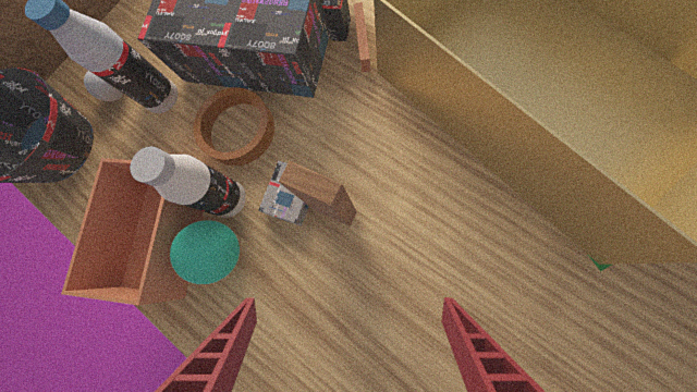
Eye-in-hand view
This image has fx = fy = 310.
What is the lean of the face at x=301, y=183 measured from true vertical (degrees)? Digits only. 89
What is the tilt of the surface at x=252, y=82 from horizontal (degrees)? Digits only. 90
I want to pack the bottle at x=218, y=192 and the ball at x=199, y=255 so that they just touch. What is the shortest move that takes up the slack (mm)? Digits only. 9
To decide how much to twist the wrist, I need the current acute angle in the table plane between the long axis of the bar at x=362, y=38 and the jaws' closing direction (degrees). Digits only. 84
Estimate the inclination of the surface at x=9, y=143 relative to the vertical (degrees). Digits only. 16
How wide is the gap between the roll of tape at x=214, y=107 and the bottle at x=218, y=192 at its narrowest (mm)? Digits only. 19
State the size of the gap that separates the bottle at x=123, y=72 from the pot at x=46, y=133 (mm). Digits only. 61
